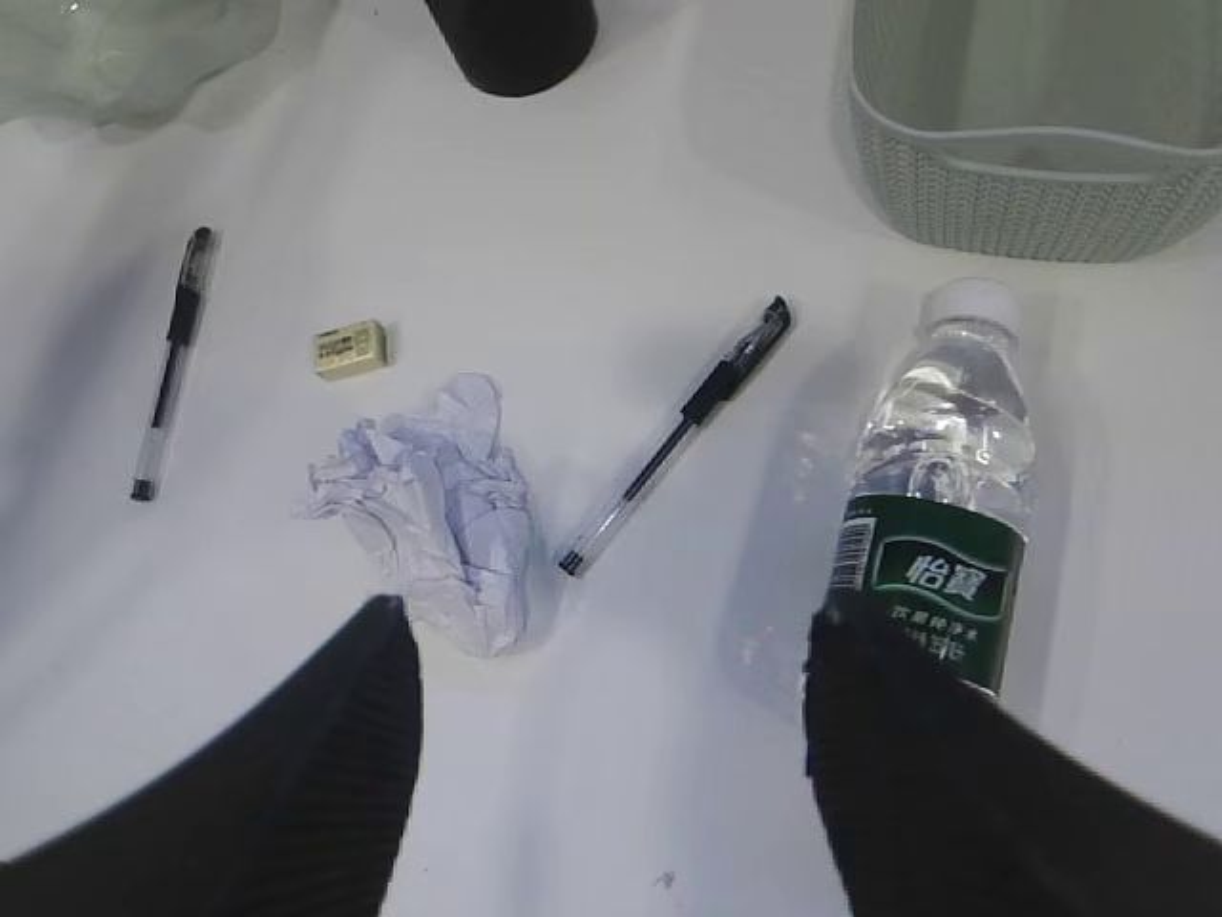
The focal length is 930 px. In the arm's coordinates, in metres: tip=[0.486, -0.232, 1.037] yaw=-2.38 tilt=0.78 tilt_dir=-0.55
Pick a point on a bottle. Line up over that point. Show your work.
Bottle: at (940, 497)
Where the gripper would land: (763, 696)
Error right in the image ≈ 0.066 m
Error up in the image ≈ 0.060 m
Image right, in the arm's axes = (cos(yaw), sin(yaw)) = (cos(-2.38), sin(-2.38)) = (-0.724, -0.690)
Image up, in the arm's axes = (-sin(yaw), cos(yaw)) = (0.690, -0.724)
Move = error right × image right + error up × image up = 0.066 × (-0.724, -0.690) + 0.060 × (0.690, -0.724) = (-0.006, -0.089) m
Goal = tip + move = (0.486, -0.232) + (-0.006, -0.089) = (0.480, -0.321) m
Length of the move = √((-0.006)² + (-0.089)²) = 0.089 m
Lined up to begin with (within 0.02 m)? 0.089 ≥ 0.02, so no
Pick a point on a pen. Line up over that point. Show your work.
Pen: at (745, 358)
Where the gripper would land: (763, 696)
Error right in the image ≈ 0.002 m
Error up in the image ≈ 0.139 m
Image right, in the arm's axes = (cos(yaw), sin(yaw)) = (cos(-2.38), sin(-2.38)) = (-0.724, -0.690)
Image up, in the arm's axes = (-sin(yaw), cos(yaw)) = (0.690, -0.724)
Move = error right × image right + error up × image up = 0.002 × (-0.724, -0.690) + 0.139 × (0.690, -0.724) = (0.094, -0.102) m
Goal = tip + move = (0.486, -0.232) + (0.094, -0.102) = (0.580, -0.334) m
Length of the move = √(0.094² + (-0.102)²) = 0.139 m
Lined up to begin with (within 0.02 m)? 0.139 ≥ 0.02, so no
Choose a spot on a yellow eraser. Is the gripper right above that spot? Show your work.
Yellow eraser: at (346, 352)
Where the gripper would land: (763, 696)
Error right in the image ≈ -0.188 m
Error up in the image ≈ 0.162 m
Image right, in the arm's axes = (cos(yaw), sin(yaw)) = (cos(-2.38), sin(-2.38)) = (-0.724, -0.690)
Image up, in the arm's axes = (-sin(yaw), cos(yaw)) = (0.690, -0.724)
Move = error right × image right + error up × image up = -0.188 × (-0.724, -0.690) + 0.162 × (0.690, -0.724) = (0.248, 0.012) m
Goal = tip + move = (0.486, -0.232) + (0.248, 0.012) = (0.734, -0.220) m
Length of the move = √(0.248² + 0.012²) = 0.248 m
Lined up (within 0.02 m)? 0.248 ≥ 0.02, so no
